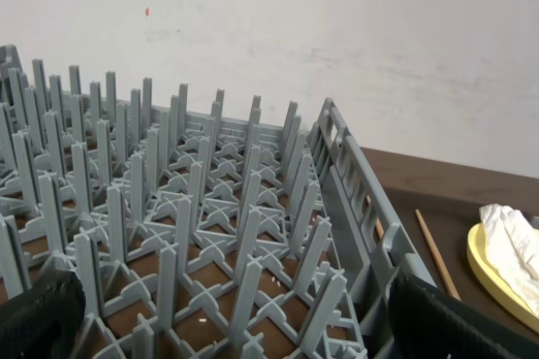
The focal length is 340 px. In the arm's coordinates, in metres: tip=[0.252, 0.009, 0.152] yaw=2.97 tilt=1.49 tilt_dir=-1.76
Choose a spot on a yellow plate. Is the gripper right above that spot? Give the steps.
Yellow plate: at (496, 286)
Where the gripper would land: below the image
Error right in the image ~ 0.286 m
Error up in the image ~ 0.158 m
Image right, in the arm's axes = (cos(yaw), sin(yaw)) = (cos(2.97), sin(2.97)) = (-0.985, 0.171)
Image up, in the arm's axes = (-sin(yaw), cos(yaw)) = (-0.171, -0.985)
Move = error right * image right + error up * image up = 0.286 * (-0.985, 0.171) + 0.158 * (-0.171, -0.985) = (-0.309, -0.107) m
Target = tip + move = (0.252, 0.009) + (-0.309, -0.107) = (-0.057, -0.098) m
Length of the move = sqrt((-0.309)**2 + (-0.107)**2) = 0.327 m
Lined up (within 0.02 m)? 0.327 >= 0.02, so no
